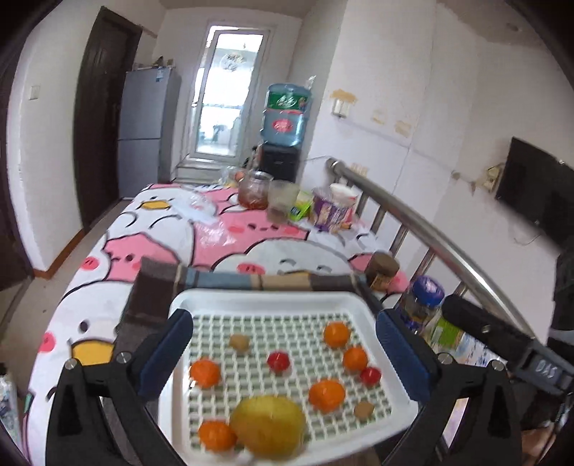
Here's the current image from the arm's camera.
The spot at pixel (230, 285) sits 383 millimeters from the camera.
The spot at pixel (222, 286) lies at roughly 375 millimeters from the camera.
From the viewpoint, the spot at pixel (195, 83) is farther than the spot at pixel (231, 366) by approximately 1773 millimeters.
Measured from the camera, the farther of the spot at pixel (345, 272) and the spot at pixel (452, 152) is the spot at pixel (452, 152).
